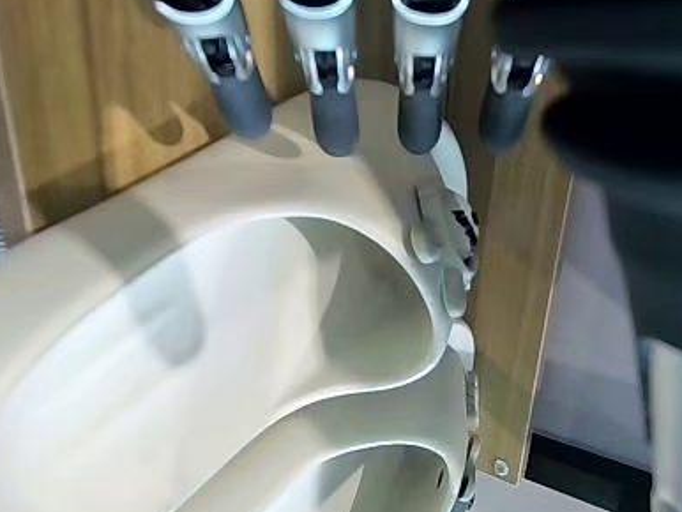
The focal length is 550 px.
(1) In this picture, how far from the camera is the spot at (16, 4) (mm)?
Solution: 159 millimeters
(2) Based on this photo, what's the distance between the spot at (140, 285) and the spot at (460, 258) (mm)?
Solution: 104 millimeters
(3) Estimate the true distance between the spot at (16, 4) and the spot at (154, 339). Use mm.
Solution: 98 millimeters
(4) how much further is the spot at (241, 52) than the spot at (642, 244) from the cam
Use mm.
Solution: 59 millimeters
